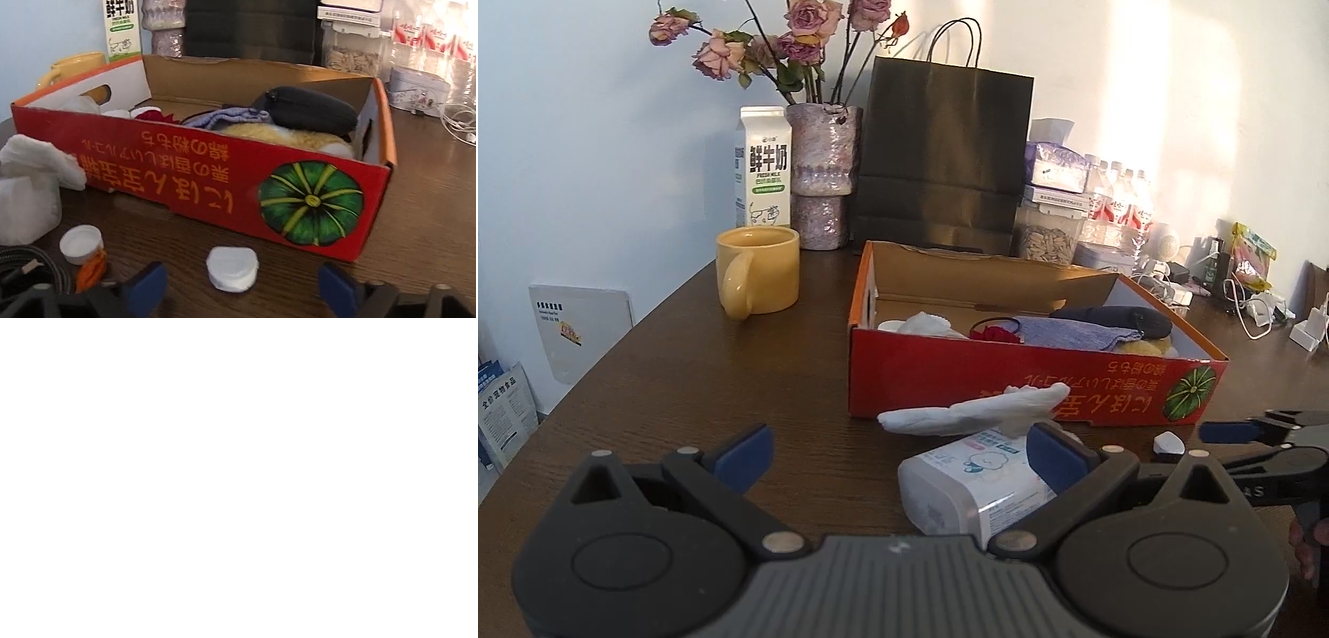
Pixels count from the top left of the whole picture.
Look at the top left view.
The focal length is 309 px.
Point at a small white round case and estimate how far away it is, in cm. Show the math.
Position in the image: (232, 268)
Endpoints: (207, 269), (258, 269)
Span in the image = 258 - 207 = 51 px
Real span ~ 2.8 cm
Depth = focal length * real span / span in the image = 309 * 2.8 / 51 = 17.0 cm
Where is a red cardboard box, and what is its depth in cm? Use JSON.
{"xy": [201, 180], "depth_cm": 18.8}
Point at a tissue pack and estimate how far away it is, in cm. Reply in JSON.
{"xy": [41, 158], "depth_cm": 17.3}
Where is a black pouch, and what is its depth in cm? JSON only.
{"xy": [309, 106], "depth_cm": 20.6}
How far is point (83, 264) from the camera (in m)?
0.174
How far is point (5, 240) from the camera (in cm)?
14.9
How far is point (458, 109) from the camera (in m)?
0.444
